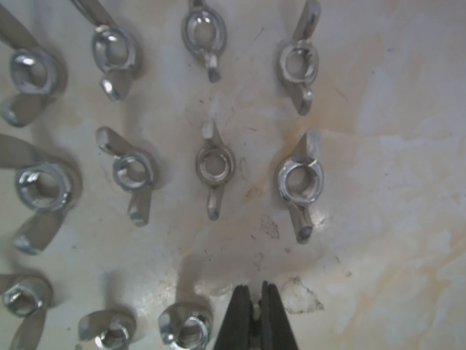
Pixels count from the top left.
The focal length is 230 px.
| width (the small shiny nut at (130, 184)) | 1.5 centimeters. |
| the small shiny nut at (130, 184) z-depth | 8.8 centimeters. |
